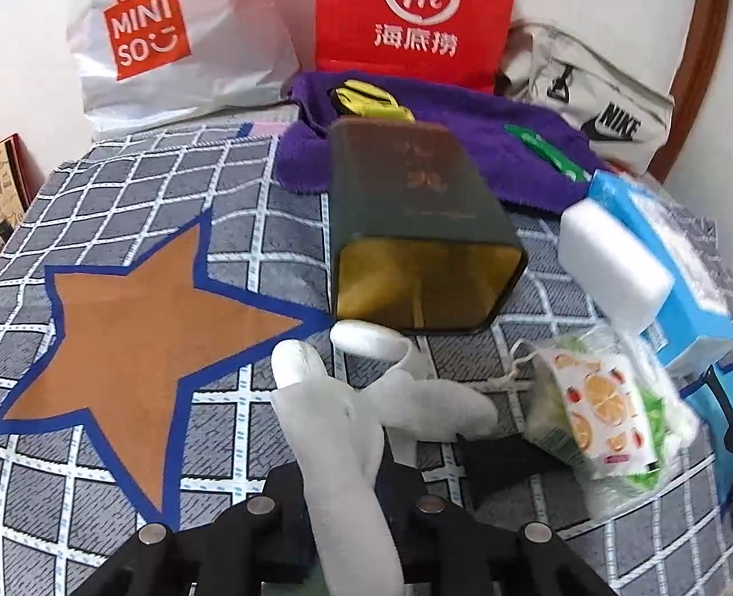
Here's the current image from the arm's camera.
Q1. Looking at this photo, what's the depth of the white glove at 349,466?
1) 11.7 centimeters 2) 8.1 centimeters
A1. 2

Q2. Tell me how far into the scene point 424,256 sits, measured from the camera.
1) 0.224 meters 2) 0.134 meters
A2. 2

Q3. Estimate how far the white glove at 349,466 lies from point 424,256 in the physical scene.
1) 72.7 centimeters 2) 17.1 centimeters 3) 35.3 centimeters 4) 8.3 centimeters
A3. 4

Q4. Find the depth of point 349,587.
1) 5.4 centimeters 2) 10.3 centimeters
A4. 1

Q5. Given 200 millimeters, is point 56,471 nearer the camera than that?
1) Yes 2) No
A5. 1

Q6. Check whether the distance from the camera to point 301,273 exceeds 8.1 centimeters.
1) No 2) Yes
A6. 2

